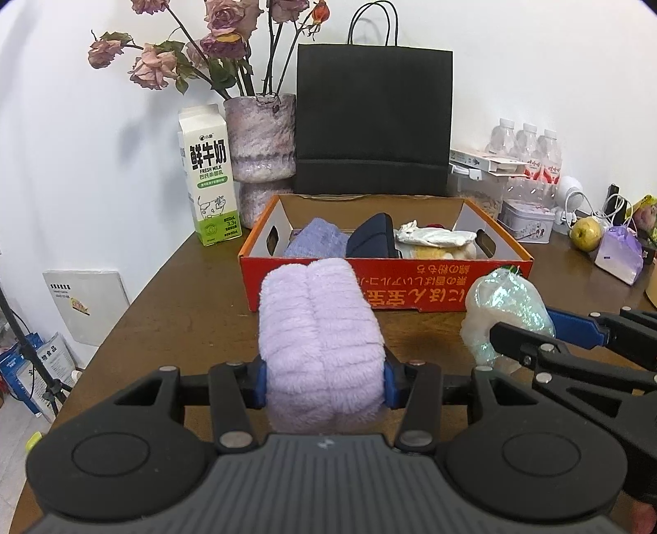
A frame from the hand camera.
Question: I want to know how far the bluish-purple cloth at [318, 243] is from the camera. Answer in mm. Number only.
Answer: 405

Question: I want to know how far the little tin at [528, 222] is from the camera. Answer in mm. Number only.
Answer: 478

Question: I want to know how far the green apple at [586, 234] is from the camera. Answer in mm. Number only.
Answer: 442

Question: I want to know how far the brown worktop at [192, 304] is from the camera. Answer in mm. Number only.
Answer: 349

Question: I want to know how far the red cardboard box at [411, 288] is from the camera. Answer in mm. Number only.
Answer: 310

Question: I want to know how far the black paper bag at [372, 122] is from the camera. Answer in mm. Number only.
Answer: 444

